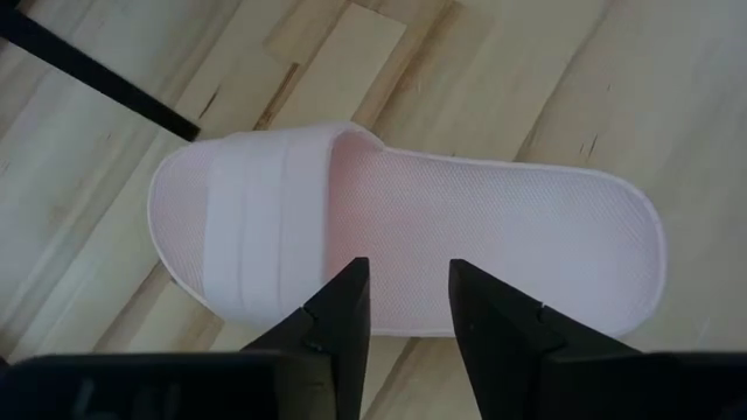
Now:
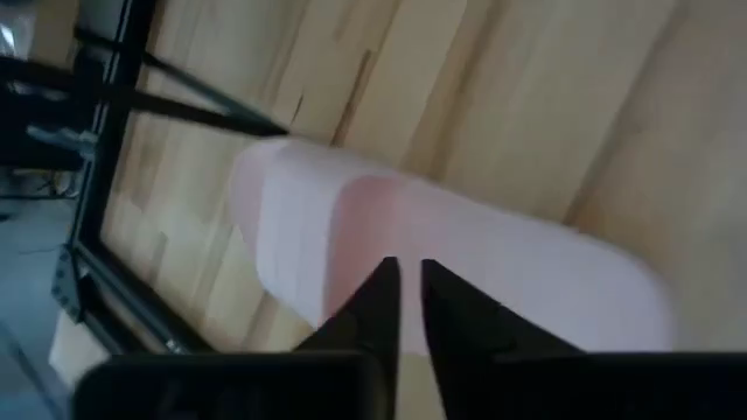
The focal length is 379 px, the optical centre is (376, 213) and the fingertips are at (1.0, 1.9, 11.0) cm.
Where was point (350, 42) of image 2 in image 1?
[278, 54]
